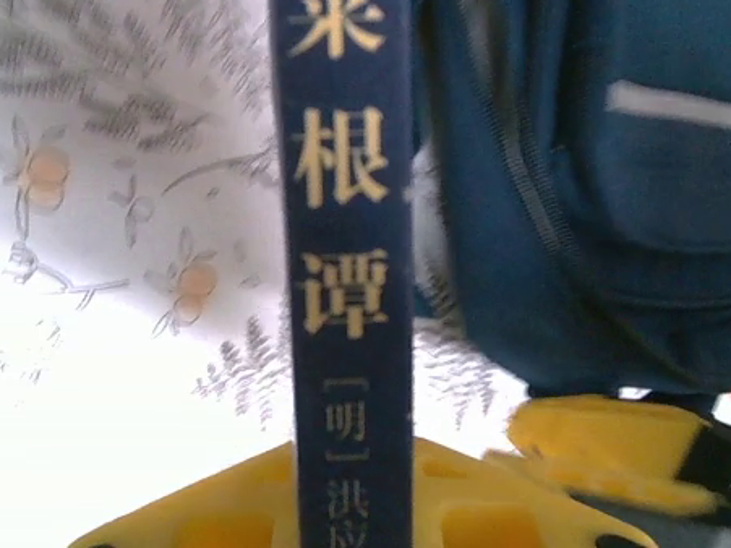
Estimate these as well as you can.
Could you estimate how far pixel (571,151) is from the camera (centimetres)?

23.2 centimetres

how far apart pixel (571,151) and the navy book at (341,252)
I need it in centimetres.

20.4 centimetres

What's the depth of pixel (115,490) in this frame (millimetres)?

203 millimetres

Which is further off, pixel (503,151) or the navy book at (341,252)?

pixel (503,151)

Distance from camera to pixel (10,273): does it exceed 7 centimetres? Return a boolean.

true

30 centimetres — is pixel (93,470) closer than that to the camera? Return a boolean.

true

